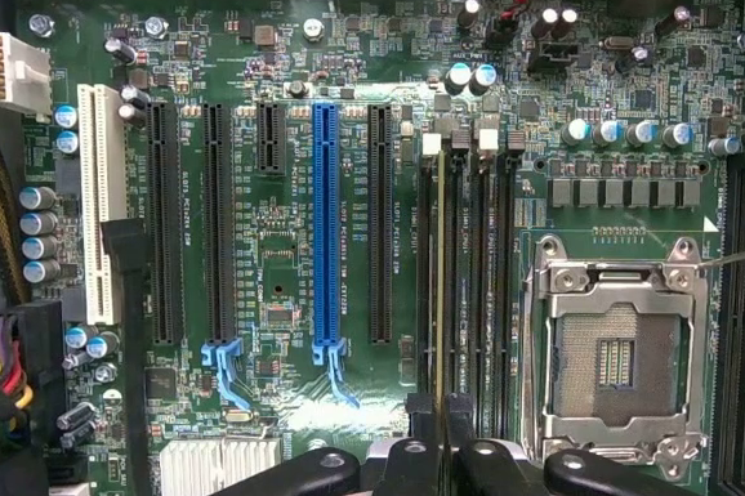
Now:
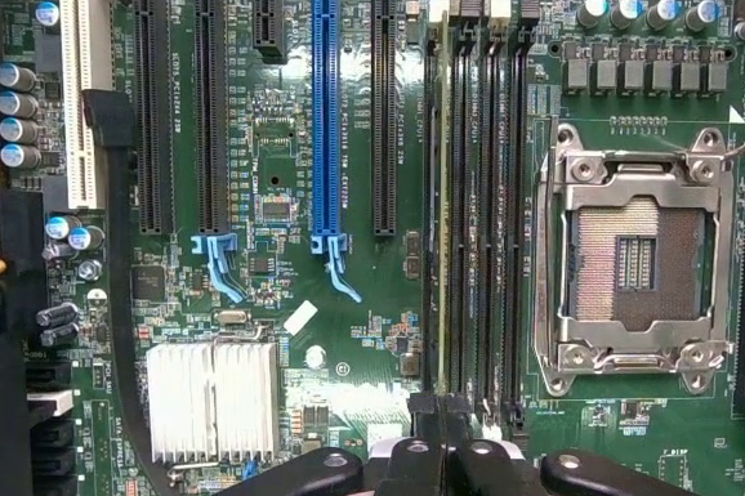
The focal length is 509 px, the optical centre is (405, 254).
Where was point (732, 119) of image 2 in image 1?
[706, 228]
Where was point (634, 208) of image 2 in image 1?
[614, 313]
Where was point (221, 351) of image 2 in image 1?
[229, 448]
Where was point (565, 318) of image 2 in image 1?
[549, 416]
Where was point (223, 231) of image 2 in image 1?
[230, 338]
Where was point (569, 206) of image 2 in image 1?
[553, 314]
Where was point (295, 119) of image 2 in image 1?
[297, 232]
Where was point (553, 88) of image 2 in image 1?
[539, 201]
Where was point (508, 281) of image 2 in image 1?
[496, 382]
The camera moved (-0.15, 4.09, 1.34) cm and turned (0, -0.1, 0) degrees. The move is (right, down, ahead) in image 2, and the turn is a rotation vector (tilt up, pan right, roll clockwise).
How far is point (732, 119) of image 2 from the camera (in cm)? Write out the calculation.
Match in image 1: (706, 228)
Lens distortion: small
With the camera's turn undone = (706, 228) rotated by (0, 0.1, 0) degrees = (707, 228)
Shift in y = 228 − 119 = 109 px
Pixels from centre = 228 − 254 = -26 px
Depth = (focal length × move down − pixels from centre × move ahead) / shift = (509 × 4.09 − (-26) × 1.34) / 109 = (2081.81 − (-34.84)) / 109 = 2116.65 / 109 = 19.4 cm
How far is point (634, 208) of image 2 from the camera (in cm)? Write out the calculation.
Match in image 1: (614, 313)
Lens distortion: small
With the camera's turn undone = (614, 313) rotated by (0, 0.1, 0) degrees = (615, 313)
Shift in y = 313 − 208 = 105 px
Pixels from centre = 313 − 254 = 59 px
Depth = (focal length × move down − pixels from centre × move ahead) / shift = (509 × 4.09 − 59 × 1.34) / 105 = (2081.81 − 79.06) / 105 = 2002.75 / 105 = 19.1 cm
